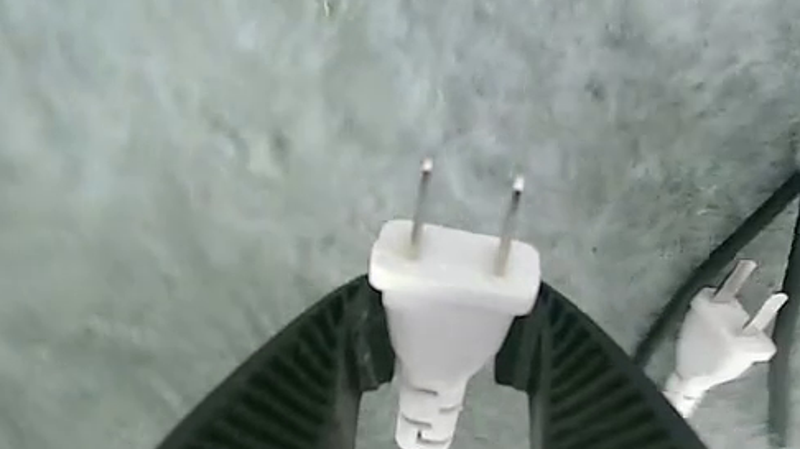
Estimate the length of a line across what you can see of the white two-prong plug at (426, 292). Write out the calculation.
Actual size ≈ 2.5 cm
Edge pixels: (371, 259), (502, 338)
Size in pixels = √((502 - 371)² + (338 - 259)²) = 153 px
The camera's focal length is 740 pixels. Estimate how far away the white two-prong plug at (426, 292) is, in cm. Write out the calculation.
Distance from the camera = focal length · actual size / size in pixels = 740 · 2.5 / 153 = 12.1 cm
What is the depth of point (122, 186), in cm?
18.9
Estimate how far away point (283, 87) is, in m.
0.18
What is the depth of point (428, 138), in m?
0.19
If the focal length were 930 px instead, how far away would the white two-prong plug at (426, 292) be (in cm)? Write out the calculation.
Distance from the camera = focal length · actual size / size in pixels = 930 · 2.5 / 153 = 15.2 cm
